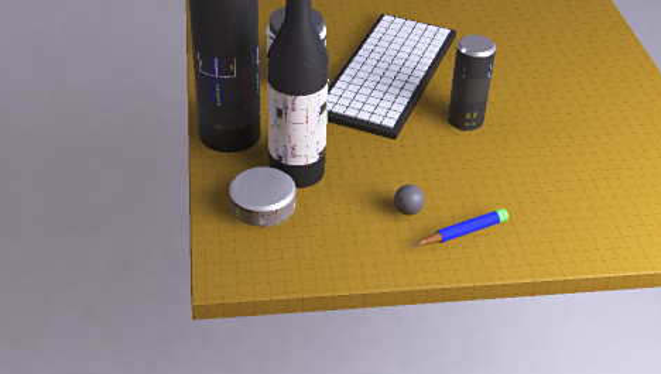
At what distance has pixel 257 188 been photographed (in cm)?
121.8

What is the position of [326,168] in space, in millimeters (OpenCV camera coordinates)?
(-5, -25, 1307)

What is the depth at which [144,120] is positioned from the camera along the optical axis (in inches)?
108.81

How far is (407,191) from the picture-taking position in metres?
1.22

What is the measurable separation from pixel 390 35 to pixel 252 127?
33.9 cm

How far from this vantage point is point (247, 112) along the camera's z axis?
129.4 centimetres

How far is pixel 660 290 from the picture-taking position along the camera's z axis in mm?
2318

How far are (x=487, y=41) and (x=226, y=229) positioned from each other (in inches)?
17.35

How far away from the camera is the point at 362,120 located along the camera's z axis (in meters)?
1.37

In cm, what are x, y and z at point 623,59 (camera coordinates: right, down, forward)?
(46.7, -20.3, 153.3)

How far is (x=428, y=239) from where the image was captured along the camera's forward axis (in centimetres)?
119.0

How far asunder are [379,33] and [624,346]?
1.06 m

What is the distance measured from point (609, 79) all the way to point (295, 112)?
56.5 centimetres

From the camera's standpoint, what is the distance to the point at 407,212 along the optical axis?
1221 millimetres

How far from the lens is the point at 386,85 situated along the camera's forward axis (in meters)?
1.43

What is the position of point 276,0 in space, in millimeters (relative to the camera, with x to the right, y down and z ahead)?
(-93, -320, 1643)
